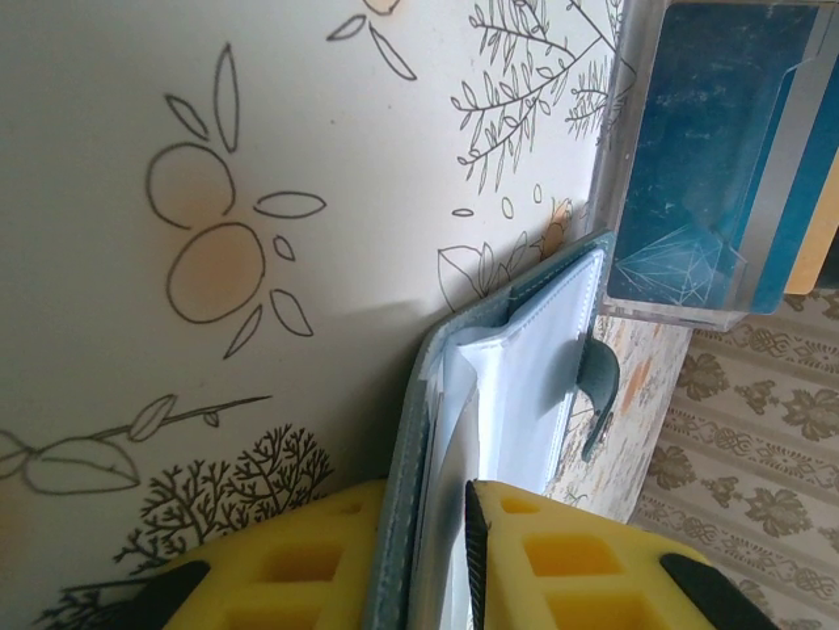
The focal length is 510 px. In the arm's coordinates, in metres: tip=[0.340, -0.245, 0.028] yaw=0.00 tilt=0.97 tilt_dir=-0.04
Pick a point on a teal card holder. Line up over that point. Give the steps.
Teal card holder: pixel (525, 369)
Going straight down, the gripper lands at: (433, 502)
Gap right in the image ≈ 0.044 m
Gap up in the image ≈ 0.003 m
Image right, in the arm's axes = (cos(yaw), sin(yaw)) = (cos(0.00), sin(0.00)) = (1.000, 0.000)
Image up, in the arm's axes = (-sin(yaw), cos(yaw)) = (0.000, 1.000)
Move = gap right × image right + gap up × image up = 0.044 × (1.000, 0.000) + 0.003 × (0.000, 1.000) = (0.044, 0.003) m
Target = tip + move = (0.340, -0.245) + (0.044, 0.003) = (0.384, -0.242) m
Length of the move = √(0.044² + 0.003²) = 0.044 m
Lined up already (within 0.02 m)? 0.044 ≥ 0.02, so no
